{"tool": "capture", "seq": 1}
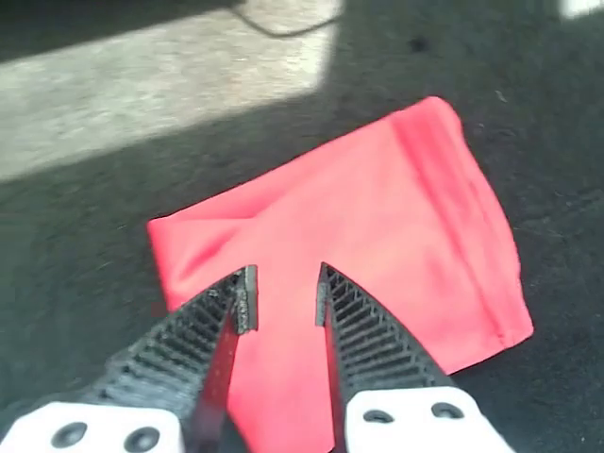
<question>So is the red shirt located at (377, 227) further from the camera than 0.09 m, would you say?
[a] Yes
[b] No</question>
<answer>[a]</answer>
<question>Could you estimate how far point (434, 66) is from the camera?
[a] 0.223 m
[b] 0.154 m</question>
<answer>[a]</answer>
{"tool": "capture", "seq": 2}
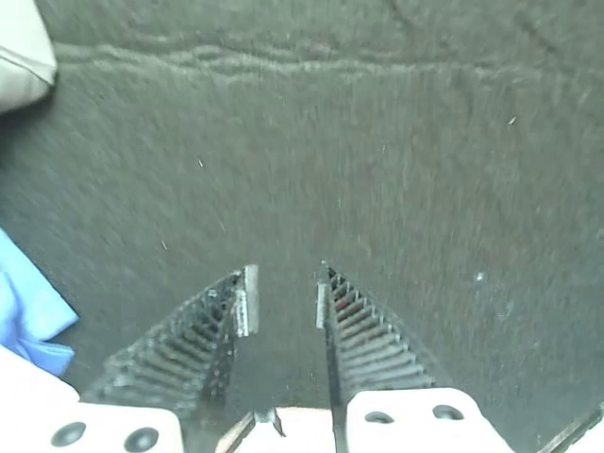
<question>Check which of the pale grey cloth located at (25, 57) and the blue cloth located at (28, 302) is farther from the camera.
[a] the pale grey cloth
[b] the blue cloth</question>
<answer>[b]</answer>
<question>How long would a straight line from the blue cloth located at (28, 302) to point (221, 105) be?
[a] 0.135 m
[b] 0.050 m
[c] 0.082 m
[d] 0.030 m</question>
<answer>[a]</answer>
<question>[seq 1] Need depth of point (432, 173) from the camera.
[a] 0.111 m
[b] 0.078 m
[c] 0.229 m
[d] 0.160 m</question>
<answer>[c]</answer>
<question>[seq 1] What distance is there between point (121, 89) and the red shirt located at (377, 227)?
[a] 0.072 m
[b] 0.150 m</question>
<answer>[b]</answer>
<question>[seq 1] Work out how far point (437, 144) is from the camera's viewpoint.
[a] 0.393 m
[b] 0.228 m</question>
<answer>[b]</answer>
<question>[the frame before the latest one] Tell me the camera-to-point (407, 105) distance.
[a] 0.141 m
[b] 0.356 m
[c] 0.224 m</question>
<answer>[c]</answer>
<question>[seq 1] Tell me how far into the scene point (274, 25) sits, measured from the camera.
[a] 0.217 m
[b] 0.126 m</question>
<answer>[a]</answer>
